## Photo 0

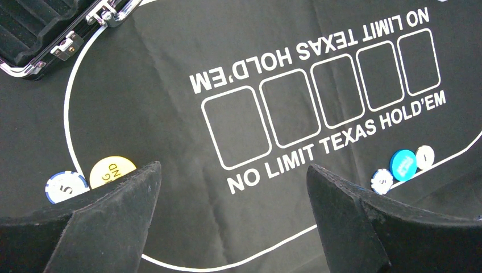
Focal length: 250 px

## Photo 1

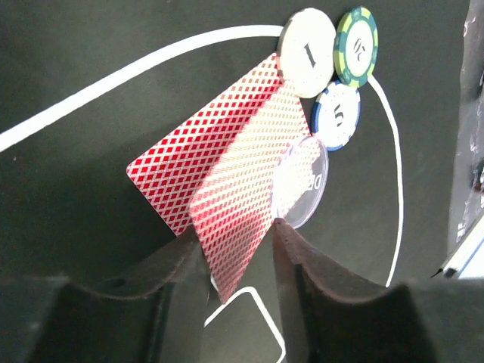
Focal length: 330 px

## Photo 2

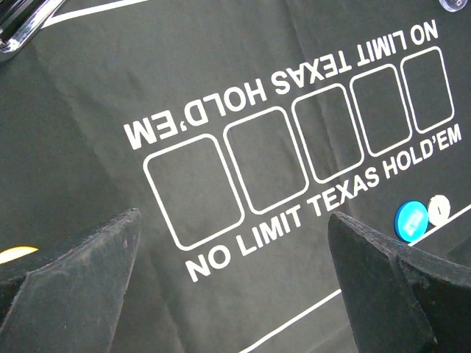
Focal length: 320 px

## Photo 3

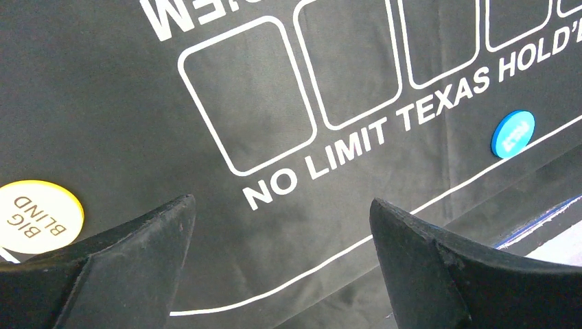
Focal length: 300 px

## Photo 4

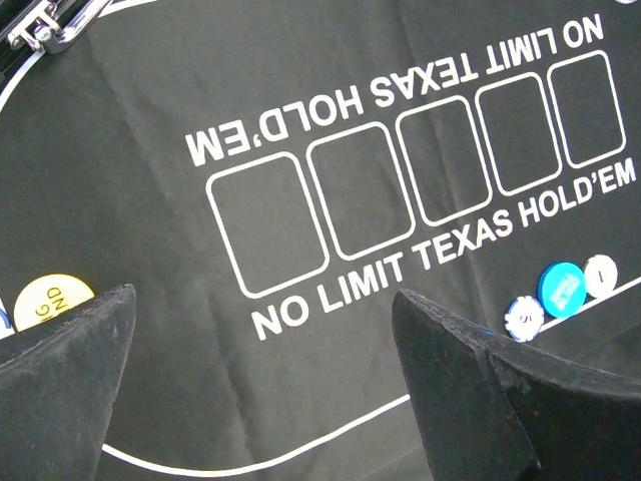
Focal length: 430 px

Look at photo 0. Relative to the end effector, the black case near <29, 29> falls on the left.
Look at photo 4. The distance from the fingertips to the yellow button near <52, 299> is 18.8 centimetres.
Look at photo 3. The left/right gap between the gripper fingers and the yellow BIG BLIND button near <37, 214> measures 15.0 centimetres left.
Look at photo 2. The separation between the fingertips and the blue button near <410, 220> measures 31.8 centimetres.
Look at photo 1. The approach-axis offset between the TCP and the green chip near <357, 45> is 8.3 centimetres.
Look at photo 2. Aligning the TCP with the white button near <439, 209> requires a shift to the right.
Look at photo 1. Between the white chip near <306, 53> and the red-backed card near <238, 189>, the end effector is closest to the red-backed card.
